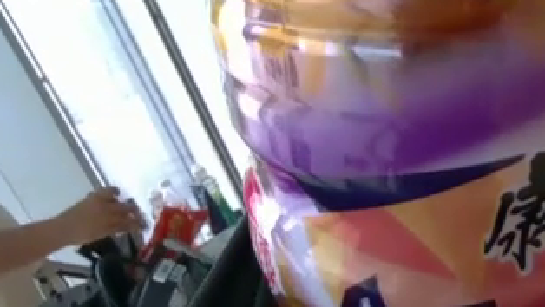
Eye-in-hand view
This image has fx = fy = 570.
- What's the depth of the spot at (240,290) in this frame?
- 9.2 cm.
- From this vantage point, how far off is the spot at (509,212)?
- 6.3 cm.
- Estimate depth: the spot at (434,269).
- 6.7 cm.
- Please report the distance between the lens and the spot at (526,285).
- 6.7 cm.
